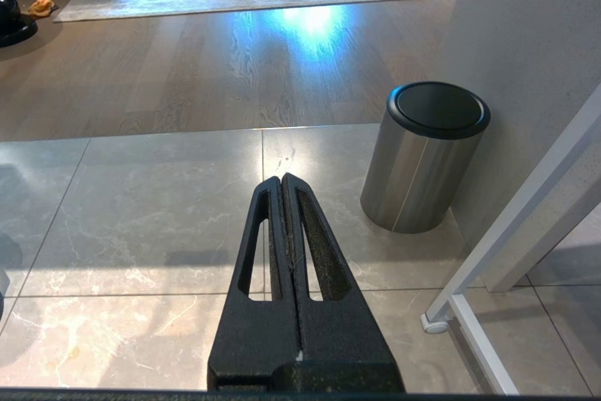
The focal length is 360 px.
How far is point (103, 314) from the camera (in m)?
0.753
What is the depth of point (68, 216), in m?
0.929
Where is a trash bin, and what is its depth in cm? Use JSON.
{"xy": [436, 118], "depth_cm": 66.9}
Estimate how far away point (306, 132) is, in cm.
108.3
